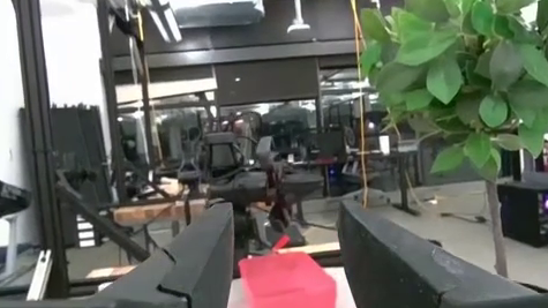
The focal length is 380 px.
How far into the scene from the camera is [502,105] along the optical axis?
0.929 ft

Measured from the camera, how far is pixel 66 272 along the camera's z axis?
0.726m

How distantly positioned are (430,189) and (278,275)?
4.861 m

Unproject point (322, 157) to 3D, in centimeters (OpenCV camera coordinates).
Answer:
(51.4, 3.6, 407.2)

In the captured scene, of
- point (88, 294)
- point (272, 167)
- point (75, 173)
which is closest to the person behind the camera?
point (272, 167)

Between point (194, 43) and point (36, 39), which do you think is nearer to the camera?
point (36, 39)

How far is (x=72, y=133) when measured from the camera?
3.559m

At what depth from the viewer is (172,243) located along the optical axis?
0.078 meters

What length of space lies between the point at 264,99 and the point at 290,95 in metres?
0.324

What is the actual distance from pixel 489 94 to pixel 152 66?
4.828 metres

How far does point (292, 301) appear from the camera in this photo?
519 mm

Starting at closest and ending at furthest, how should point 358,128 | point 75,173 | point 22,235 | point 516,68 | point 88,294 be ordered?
point 516,68
point 88,294
point 75,173
point 22,235
point 358,128

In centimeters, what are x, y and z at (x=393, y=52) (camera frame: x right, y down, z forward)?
(10.7, -9.1, 34.2)

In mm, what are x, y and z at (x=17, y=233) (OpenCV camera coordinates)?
(-1645, 511, 2323)

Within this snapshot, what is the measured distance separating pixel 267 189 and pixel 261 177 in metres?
0.026

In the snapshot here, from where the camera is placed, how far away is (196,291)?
0.212 ft

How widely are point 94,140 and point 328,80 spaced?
2817 millimetres

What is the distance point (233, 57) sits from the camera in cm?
471.4

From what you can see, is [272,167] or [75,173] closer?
[272,167]

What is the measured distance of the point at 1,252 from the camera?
2277 mm

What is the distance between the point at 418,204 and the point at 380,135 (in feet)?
3.586

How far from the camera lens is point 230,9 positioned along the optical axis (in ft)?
14.648

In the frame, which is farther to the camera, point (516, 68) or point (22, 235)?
point (22, 235)
